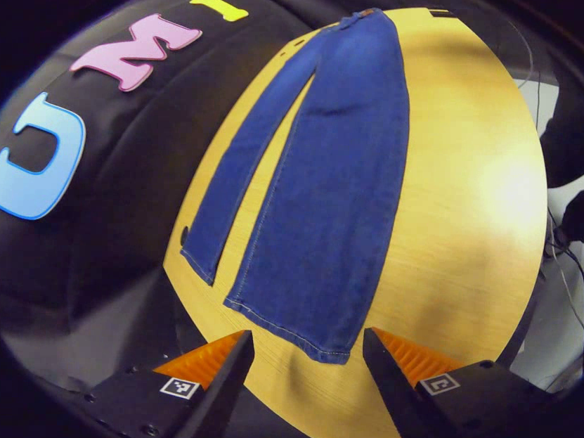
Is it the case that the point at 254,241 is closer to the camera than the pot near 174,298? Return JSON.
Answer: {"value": null}
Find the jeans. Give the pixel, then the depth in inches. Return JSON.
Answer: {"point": [332, 186], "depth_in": 9.4}
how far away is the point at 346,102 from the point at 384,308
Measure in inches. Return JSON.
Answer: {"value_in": 11.5}
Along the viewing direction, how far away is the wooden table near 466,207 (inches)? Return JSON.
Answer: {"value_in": 5.3}
